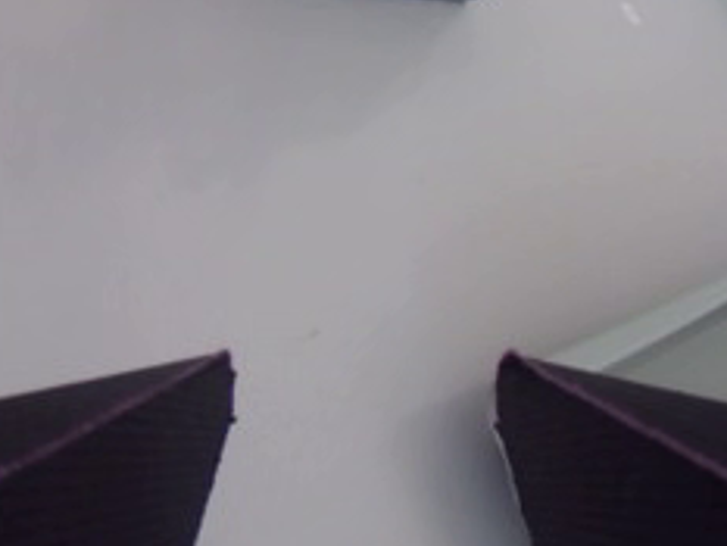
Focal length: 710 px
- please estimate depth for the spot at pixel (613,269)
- 309 mm
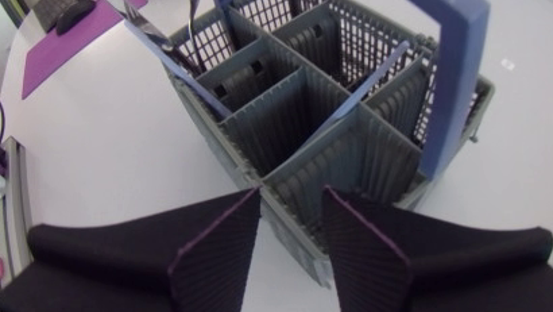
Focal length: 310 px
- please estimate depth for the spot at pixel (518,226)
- 211 mm
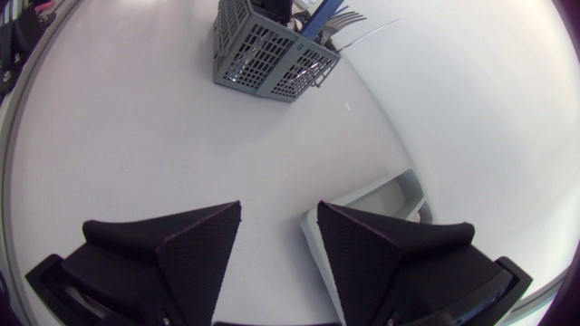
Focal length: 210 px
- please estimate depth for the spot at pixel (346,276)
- 76 mm
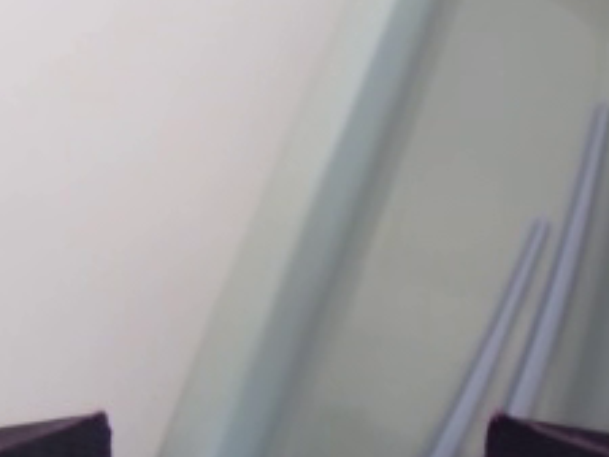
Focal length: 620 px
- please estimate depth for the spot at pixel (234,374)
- 106 mm
